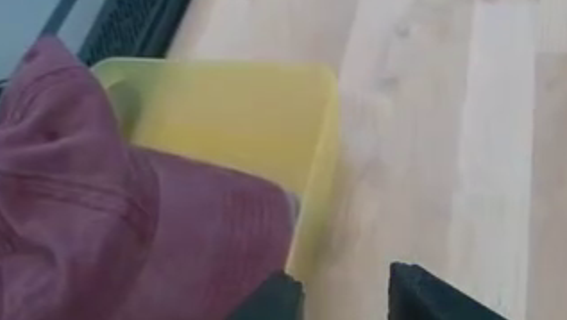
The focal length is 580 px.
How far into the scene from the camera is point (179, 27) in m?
0.525

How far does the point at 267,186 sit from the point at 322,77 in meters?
0.081

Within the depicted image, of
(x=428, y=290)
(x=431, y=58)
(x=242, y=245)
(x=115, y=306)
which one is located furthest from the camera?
(x=431, y=58)

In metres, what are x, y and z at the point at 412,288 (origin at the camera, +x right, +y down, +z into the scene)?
(0.020, 0.021, 0.091)

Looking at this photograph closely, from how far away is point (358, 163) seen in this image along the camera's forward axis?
402 millimetres

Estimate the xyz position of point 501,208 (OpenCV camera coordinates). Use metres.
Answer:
(0.136, 0.030, 0.359)

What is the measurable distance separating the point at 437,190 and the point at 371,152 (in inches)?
2.12

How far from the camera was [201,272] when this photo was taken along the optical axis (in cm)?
29.8

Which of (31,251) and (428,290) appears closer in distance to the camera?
(428,290)

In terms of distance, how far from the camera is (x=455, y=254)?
349 mm

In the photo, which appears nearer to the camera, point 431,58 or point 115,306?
point 115,306

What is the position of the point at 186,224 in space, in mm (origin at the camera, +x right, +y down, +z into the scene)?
(-51, 34, 303)

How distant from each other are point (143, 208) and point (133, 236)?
1.5cm

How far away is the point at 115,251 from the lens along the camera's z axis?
0.279m

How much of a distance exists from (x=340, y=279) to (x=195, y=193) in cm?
11.0

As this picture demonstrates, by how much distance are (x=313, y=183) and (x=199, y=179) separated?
6.6cm

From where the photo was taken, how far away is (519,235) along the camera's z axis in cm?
34.7

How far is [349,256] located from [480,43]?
19.6 cm

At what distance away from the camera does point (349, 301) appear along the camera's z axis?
34.8 cm

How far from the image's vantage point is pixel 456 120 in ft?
1.322

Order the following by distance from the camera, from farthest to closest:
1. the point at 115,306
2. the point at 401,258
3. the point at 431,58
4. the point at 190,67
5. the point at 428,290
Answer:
the point at 431,58 → the point at 190,67 → the point at 401,258 → the point at 115,306 → the point at 428,290

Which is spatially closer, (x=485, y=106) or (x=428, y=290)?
(x=428, y=290)

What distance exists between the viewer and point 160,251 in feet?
0.968
